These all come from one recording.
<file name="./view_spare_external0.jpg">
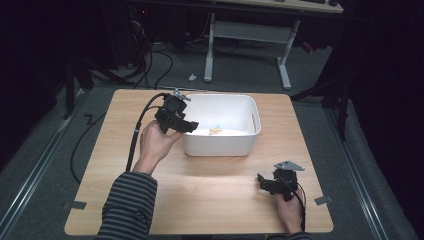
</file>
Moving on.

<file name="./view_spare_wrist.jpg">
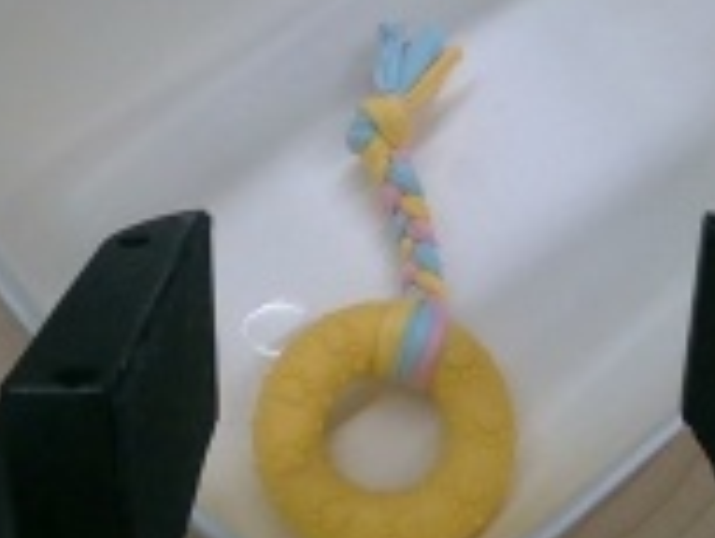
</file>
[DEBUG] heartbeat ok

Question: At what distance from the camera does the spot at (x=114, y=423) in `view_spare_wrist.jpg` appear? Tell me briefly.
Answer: Looks like 0.072 m.

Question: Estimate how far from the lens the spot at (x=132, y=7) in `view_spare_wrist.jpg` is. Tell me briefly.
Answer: Its depth is about 0.279 m.

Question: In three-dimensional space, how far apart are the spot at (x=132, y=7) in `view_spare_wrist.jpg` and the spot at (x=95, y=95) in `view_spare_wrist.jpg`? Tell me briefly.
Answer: I get 0.029 m.

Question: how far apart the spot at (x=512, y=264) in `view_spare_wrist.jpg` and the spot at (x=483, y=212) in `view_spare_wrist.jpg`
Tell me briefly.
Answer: About 0.019 m, straight-line.

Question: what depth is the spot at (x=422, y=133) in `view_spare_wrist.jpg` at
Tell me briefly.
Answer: Approximately 0.321 m.

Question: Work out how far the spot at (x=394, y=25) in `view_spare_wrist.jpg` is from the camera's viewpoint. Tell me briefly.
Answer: I'd estimate 0.322 m.

